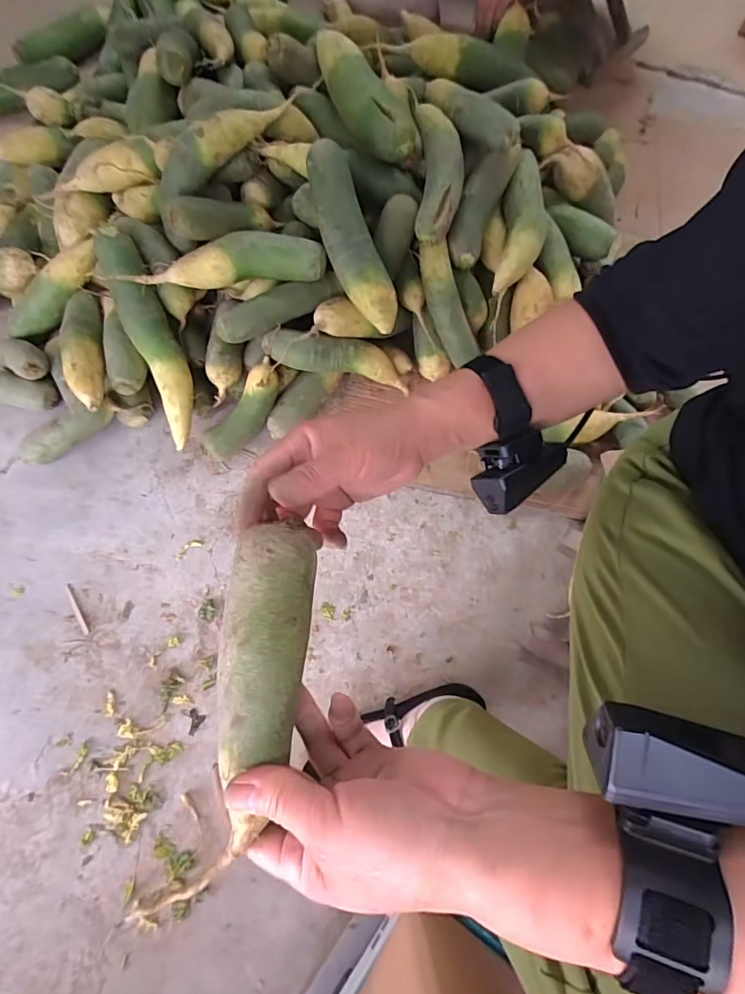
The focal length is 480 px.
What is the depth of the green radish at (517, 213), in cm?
72.0
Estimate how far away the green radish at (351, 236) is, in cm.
65.9
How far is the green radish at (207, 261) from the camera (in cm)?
66.3
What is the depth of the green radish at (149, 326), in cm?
67.1
